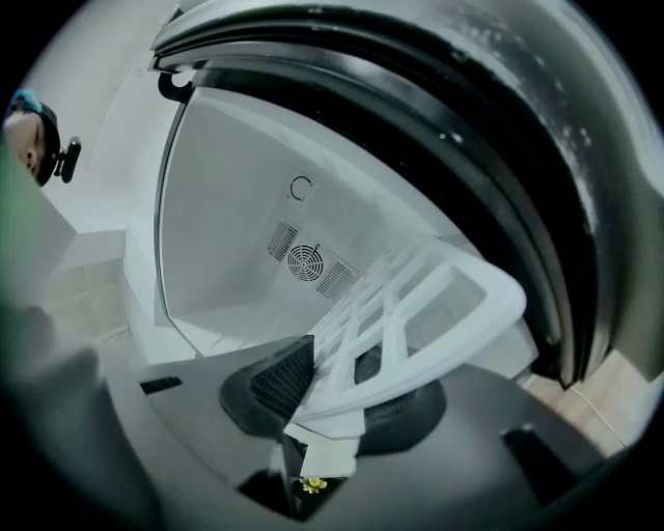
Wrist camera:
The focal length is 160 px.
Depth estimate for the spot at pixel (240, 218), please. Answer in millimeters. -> 243 millimeters
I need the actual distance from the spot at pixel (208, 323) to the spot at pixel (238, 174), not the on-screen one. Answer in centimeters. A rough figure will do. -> 28 centimeters
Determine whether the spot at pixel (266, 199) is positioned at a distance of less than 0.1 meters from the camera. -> no
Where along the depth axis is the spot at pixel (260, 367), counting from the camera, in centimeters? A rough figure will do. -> 6 centimeters
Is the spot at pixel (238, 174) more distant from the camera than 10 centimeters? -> yes
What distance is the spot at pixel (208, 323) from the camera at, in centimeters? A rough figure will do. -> 26 centimeters
